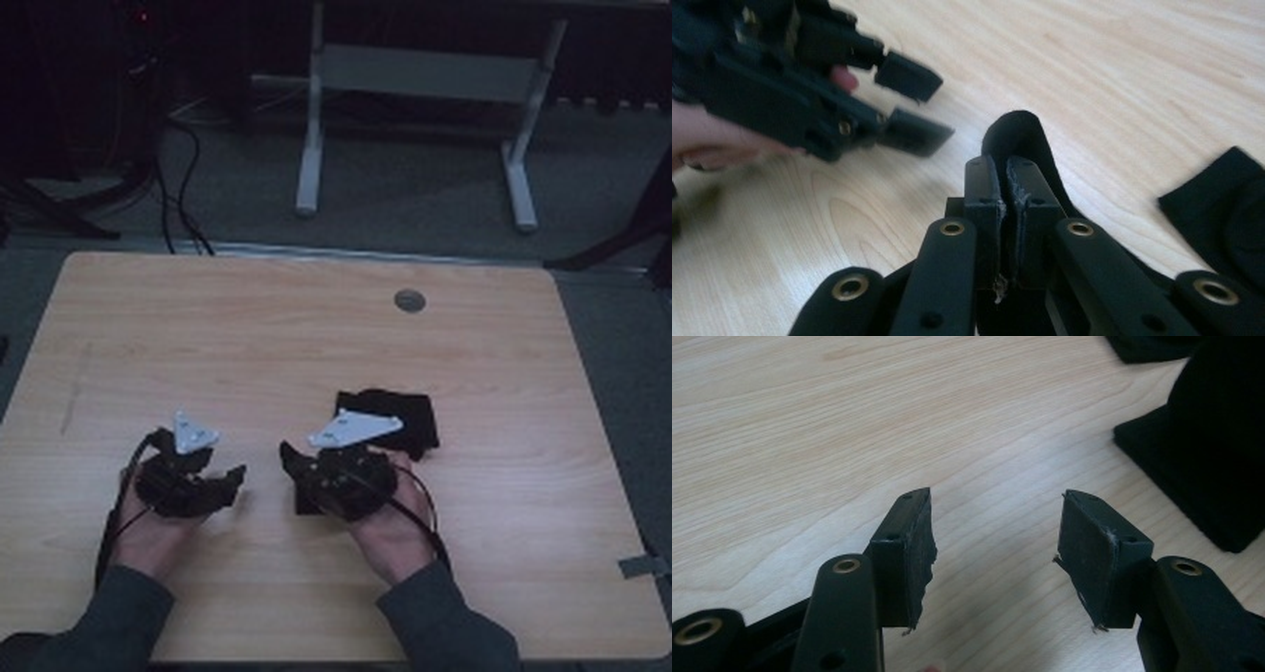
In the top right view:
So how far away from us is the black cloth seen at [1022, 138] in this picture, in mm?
Its depth is about 144 mm.
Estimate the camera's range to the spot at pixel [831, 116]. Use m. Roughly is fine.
The spot at pixel [831, 116] sits about 0.13 m away.
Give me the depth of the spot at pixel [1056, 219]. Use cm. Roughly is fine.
Depth: 8 cm.
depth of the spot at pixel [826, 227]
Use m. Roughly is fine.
It's about 0.19 m away.
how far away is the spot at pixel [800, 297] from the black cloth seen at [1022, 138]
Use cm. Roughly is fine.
About 15 cm apart.
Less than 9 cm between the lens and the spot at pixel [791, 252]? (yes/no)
No.
